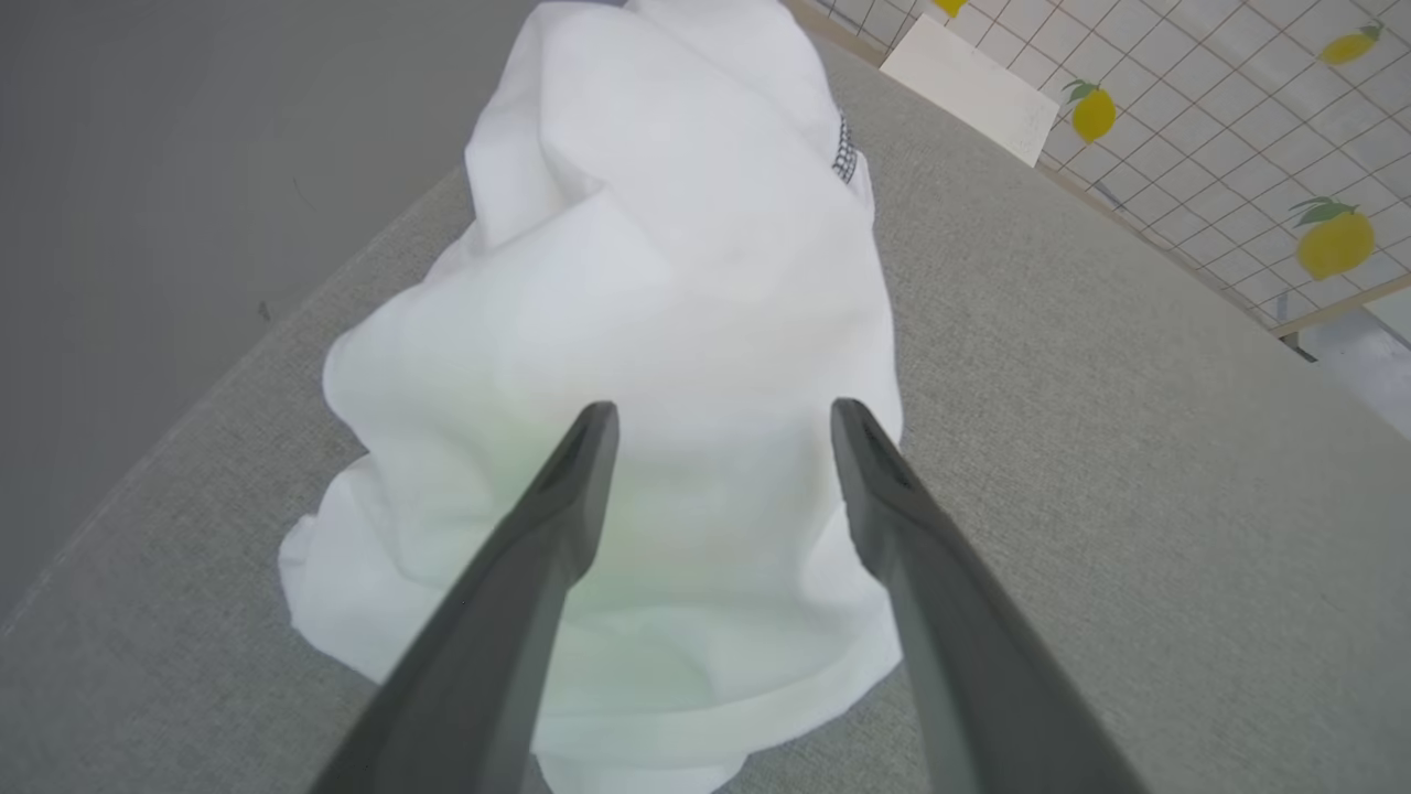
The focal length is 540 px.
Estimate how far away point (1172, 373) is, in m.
0.251
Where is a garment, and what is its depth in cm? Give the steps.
Position in the image: (742, 641)
Endpoints: (326, 397), (898, 397)
Size in the image = 898 − 326 = 572 px
True size ≈ 14.4 cm
Distance = focal length × true size / size in the image = 540 × 14.4 / 572 = 13.6 cm
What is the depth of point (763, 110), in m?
0.157
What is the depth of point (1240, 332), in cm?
27.6
